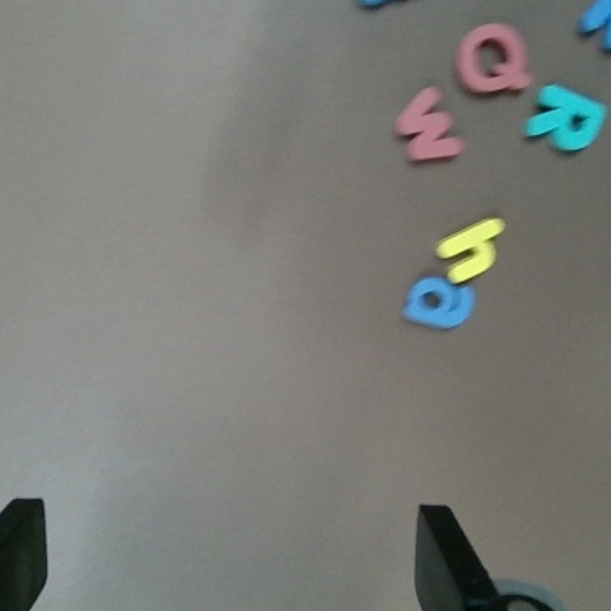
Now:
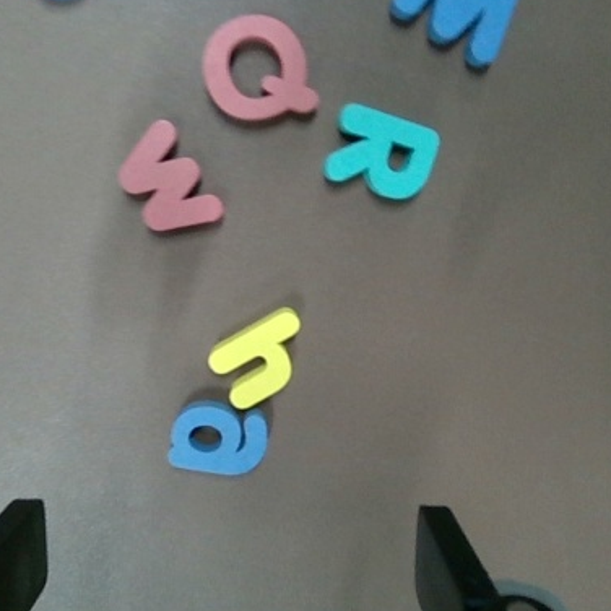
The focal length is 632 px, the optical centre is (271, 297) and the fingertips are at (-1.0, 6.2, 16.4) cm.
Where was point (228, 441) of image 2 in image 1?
[444, 304]
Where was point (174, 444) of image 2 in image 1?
[407, 304]
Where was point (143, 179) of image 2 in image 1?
[411, 125]
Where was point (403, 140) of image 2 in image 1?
[581, 110]
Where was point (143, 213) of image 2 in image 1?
[408, 148]
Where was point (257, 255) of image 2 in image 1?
[477, 182]
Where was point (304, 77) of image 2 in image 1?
[524, 64]
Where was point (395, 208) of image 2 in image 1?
[572, 157]
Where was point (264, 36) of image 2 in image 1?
[500, 37]
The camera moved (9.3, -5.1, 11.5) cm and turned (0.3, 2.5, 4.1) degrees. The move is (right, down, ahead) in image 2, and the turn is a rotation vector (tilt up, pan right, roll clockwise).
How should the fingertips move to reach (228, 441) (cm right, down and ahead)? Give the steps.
Same point in image 1: (444, 304)
Lens distortion: small
With the camera's turn undone = (444, 304) rotated by (-0.3, -2.5, -4.1) degrees = (415, 296)
Disparity in x = 415 - 228 = 187 px
Pixels from centre = 415 - 271 = 144 px
Depth = (focal length * move right - pixels from centre * move ahead) / disparity = (632 * 9.3 - 144 * 11.5) / 187 = (5877.6 - 1656) / 187 = 4221.6 / 187 = 22.6 cm
Right of the camera = (x - centre x) * depth / focal length = (228 - 271) * 22.6 / 632 = -1.5 cm
Down from the camera = (y - centre y) * depth / focal length = (441 - 297) * 22.6 / 632 = 5.1 cm
From the fingertips = (right, down, depth) - fingertips = (-1.5, 5.1, 22.6) - (-1.0, 6.2, 16.4) = (-0.5, -1.1, 6.2) cm
Between the fingers? no
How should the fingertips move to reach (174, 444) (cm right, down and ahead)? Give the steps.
Same point in image 1: (407, 304)
Lens distortion: small
With the camera's turn undone = (407, 304) rotated by (-0.3, -2.5, -4.1) degrees = (379, 299)
Disparity in x = 379 - 174 = 205 px
Pixels from centre = 379 - 271 = 108 px
Depth = (focal length * move right - pixels from centre * move ahead) / disparity = (632 * 9.3 - 108 * 11.5) / 205 = (5877.6 - 1242) / 205 = 4635.6 / 205 = 22.6 cm
Right of the camera = (x - centre x) * depth / focal length = (174 - 271) * 22.6 / 632 = -3.5 cm
Down from the camera = (y - centre y) * depth / focal length = (444 - 297) * 22.6 / 632 = 5.3 cm
From the fingertips = (right, down, depth) - fingertips = (-3.5, 5.3, 22.6) - (-1.0, 6.2, 16.4) = (-2.5, -0.9, 6.2) cm
Between the fingers? no
